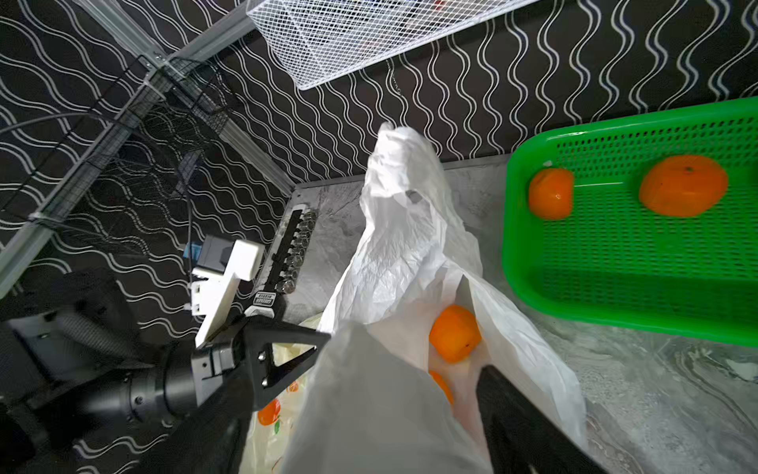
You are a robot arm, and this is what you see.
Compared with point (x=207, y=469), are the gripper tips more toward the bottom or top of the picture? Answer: top
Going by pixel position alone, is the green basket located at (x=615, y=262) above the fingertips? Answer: yes
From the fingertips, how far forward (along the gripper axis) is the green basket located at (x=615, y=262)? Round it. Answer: about 10 inches
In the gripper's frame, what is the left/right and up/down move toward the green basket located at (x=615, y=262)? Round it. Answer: 14 inches to the right; 4 inches down
